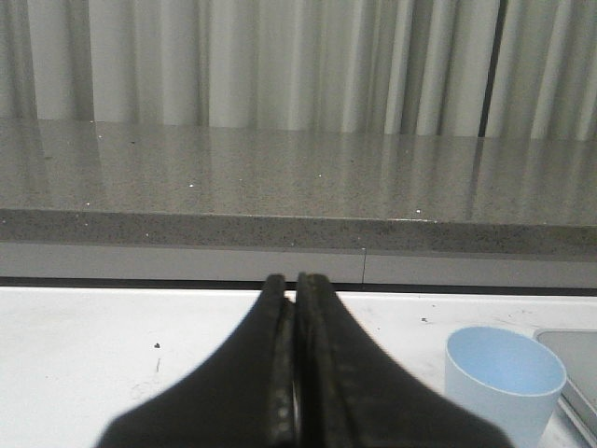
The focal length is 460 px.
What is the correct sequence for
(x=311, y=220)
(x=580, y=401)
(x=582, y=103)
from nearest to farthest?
1. (x=580, y=401)
2. (x=311, y=220)
3. (x=582, y=103)

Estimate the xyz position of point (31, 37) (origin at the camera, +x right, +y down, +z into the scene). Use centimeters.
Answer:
(-56.0, -34.5, 96.3)

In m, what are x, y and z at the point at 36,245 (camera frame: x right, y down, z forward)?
(-0.300, 0.049, 0.528)

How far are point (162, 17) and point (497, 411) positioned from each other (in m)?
0.929

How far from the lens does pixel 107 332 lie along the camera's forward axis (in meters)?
0.458

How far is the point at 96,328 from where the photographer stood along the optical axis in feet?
1.528

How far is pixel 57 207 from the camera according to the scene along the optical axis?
0.518 metres

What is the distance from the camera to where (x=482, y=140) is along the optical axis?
3.489 feet

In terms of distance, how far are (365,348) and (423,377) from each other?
0.375 meters

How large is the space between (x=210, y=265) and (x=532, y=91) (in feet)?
2.714

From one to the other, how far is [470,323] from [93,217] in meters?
0.435

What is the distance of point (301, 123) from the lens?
101.3 cm

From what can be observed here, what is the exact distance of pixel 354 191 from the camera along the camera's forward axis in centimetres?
63.0

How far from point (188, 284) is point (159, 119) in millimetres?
596

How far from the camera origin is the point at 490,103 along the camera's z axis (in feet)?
3.336

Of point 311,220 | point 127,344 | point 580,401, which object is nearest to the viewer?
point 580,401

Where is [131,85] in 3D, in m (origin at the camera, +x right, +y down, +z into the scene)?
(-0.369, -0.260, 1.015)

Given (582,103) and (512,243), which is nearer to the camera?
(512,243)

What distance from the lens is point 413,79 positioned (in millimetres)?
1000

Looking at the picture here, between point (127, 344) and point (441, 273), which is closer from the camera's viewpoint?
point (127, 344)

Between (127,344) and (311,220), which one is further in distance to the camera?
(311,220)

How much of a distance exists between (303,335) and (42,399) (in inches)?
14.24

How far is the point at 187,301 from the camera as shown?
52.2 centimetres
